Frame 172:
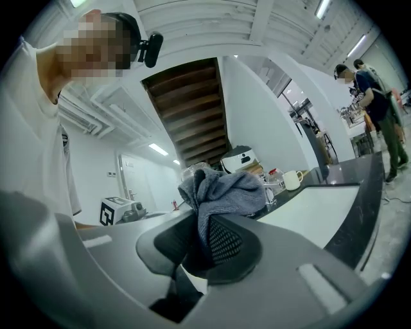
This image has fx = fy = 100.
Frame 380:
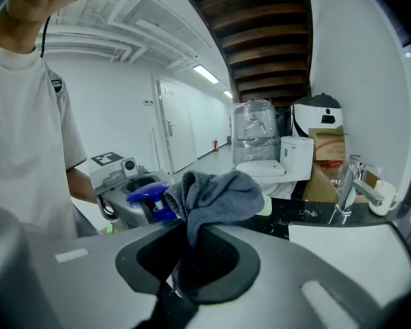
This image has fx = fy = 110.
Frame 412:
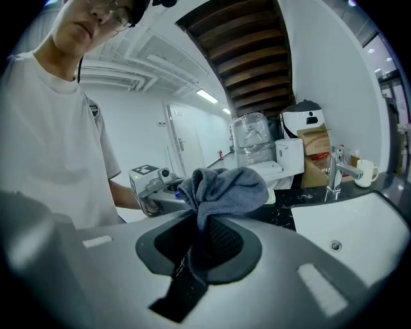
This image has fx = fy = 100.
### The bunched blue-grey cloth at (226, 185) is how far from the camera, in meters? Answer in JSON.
{"result_m": 0.10}

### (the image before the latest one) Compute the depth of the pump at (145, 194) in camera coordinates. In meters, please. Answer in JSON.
{"result_m": 0.10}

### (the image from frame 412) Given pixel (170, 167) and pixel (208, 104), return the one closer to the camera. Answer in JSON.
{"result": "pixel (170, 167)"}

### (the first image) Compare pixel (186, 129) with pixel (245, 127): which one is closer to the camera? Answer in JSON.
{"result": "pixel (245, 127)"}

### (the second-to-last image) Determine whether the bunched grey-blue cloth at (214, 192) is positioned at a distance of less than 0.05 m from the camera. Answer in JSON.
{"result": false}

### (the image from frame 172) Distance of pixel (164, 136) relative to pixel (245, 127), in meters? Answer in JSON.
{"result_m": 2.30}

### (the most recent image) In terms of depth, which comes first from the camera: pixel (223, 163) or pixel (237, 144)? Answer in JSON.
{"result": "pixel (237, 144)"}

